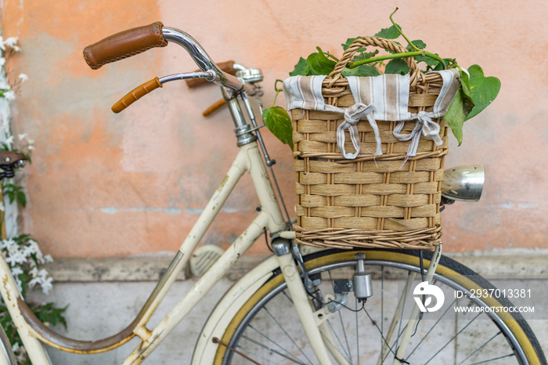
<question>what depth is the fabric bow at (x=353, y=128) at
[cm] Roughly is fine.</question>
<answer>89 cm.</answer>
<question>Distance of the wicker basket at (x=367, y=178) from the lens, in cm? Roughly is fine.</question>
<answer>92 cm.</answer>
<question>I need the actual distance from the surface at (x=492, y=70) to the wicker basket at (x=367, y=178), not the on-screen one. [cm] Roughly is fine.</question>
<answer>65 cm.</answer>
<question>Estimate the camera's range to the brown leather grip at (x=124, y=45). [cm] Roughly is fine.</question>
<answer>90 cm.</answer>
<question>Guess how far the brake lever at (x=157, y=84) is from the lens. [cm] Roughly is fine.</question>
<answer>91 cm.</answer>
